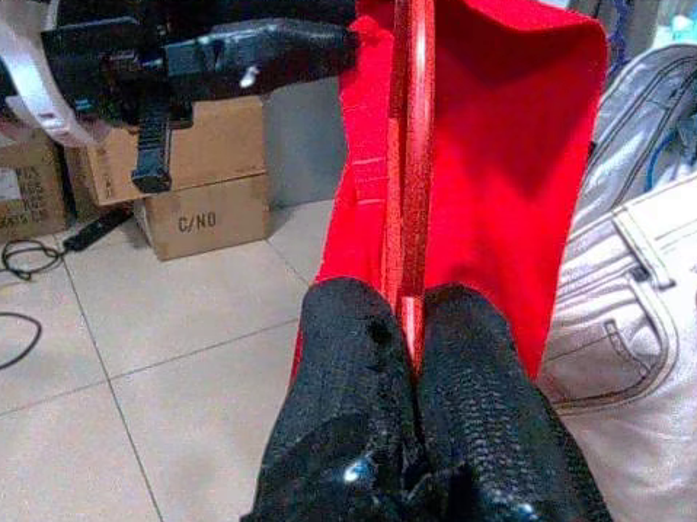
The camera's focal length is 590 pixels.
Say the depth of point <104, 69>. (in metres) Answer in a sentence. The range from the camera to point <104, 69> is 0.201 metres.
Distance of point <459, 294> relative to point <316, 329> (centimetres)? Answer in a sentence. Between point <316, 329> and point <459, 294>, the distance is 2.3 centimetres.
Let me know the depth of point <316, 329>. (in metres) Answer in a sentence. Point <316, 329> has a depth from the camera of 0.079 metres.
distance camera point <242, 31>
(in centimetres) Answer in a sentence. The distance between the lens and point <242, 31> is 20.6 centimetres.
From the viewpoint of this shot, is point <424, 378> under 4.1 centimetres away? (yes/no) no
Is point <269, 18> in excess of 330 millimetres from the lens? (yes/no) no
